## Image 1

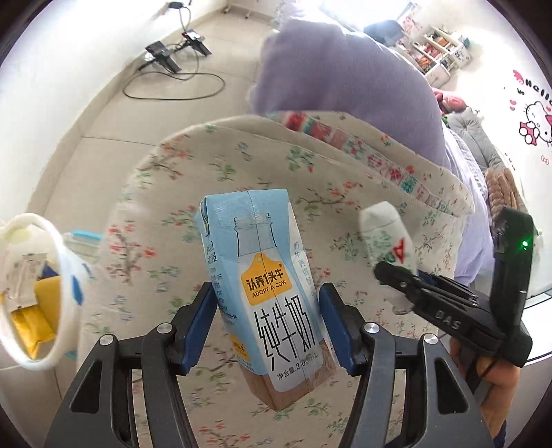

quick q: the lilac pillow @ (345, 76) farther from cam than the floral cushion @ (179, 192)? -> No.
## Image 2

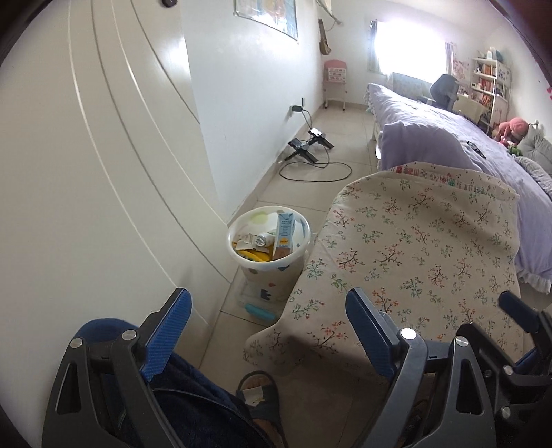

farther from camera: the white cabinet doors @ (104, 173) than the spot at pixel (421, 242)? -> No.
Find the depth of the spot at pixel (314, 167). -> 132.1 centimeters.
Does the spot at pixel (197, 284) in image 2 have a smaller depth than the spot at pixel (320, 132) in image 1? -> No.
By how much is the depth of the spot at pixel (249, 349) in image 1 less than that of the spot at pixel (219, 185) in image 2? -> 66.8 centimeters.
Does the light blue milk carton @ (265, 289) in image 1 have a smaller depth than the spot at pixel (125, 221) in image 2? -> Yes.
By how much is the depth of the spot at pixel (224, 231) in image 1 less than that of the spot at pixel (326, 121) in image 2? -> 201.2 centimeters.
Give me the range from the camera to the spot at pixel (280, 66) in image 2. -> 104.5 centimeters.
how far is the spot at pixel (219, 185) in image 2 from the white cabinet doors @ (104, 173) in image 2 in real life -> 54.5 centimeters.
